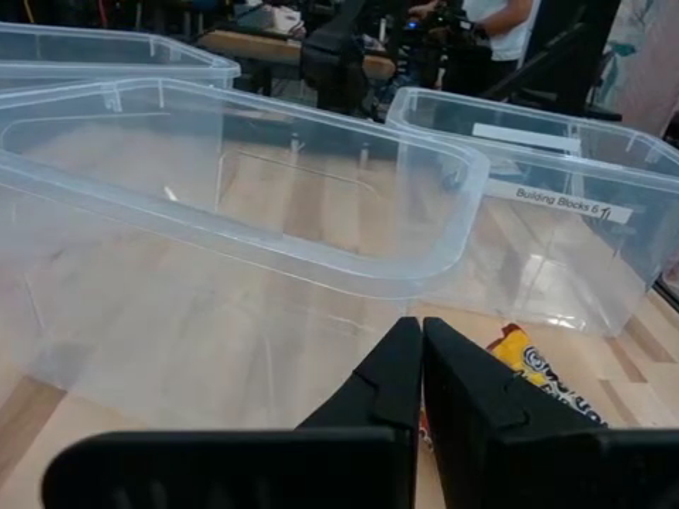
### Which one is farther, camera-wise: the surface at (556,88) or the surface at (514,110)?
The surface at (556,88).

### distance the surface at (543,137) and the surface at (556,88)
Approximately 316 mm.

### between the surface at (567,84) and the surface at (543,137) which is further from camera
The surface at (567,84).

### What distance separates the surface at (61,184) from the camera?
Approximately 170 mm.

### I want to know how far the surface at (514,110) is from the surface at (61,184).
Approximately 419 mm.

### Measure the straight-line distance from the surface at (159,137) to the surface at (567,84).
Approximately 625 mm.

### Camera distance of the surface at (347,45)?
Approximately 653 mm.

